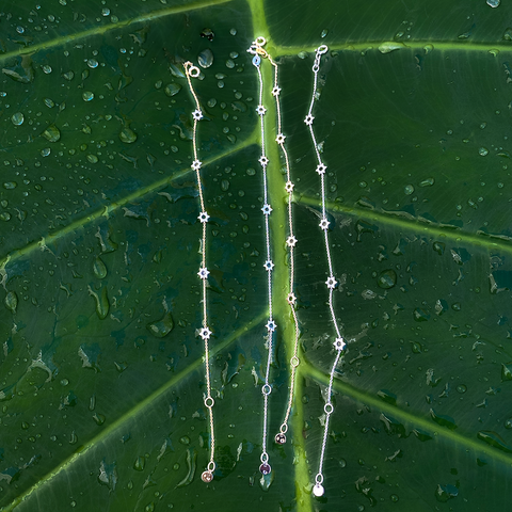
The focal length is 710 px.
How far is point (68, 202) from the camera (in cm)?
28.5
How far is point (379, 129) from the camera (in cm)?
28.4
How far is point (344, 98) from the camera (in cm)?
28.6
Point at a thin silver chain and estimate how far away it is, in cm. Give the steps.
Location: (330, 278)
Edges: (317, 48), (323, 490)
Apparent size = √((323 − 317)² + (490 − 48)²) = 442 px
True size ≈ 17.5 cm
Distance = focal length × true size ÷ apparent size = 710 × 17.5 ÷ 442 = 28.1 cm
